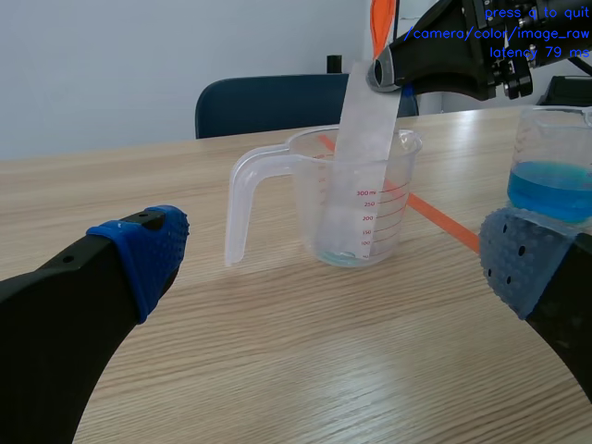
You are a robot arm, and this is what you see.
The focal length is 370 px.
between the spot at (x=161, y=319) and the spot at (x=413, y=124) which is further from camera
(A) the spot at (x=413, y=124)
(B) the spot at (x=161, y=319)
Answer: (A) the spot at (x=413, y=124)
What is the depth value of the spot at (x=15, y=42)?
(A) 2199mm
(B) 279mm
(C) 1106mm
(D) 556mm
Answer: (C) 1106mm
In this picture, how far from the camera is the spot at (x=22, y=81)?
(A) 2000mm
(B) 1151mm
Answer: (B) 1151mm
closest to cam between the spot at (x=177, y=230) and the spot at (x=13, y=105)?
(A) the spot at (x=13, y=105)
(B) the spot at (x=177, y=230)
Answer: (B) the spot at (x=177, y=230)
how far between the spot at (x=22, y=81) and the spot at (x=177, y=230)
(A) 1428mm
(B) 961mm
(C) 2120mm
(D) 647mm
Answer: (A) 1428mm
